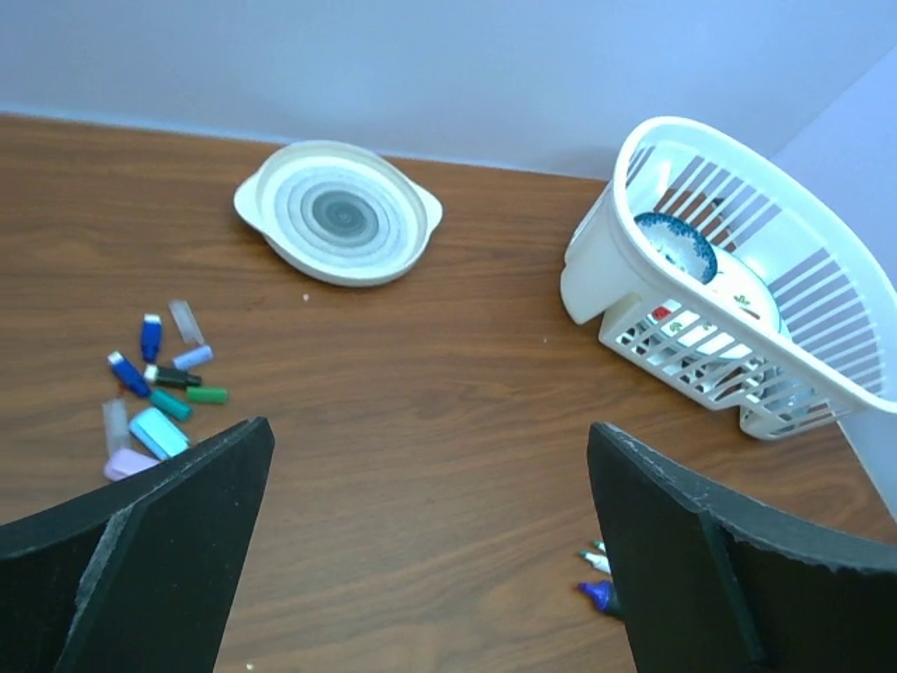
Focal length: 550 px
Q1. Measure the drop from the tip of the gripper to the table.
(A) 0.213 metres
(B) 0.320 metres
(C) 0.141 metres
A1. B

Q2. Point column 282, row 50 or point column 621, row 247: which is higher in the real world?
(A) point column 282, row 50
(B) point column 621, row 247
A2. B

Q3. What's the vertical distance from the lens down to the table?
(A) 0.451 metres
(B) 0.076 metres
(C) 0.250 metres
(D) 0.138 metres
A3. A

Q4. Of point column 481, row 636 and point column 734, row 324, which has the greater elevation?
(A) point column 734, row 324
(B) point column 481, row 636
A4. A

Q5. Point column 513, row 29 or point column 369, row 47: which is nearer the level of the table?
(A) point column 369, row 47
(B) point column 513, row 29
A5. A

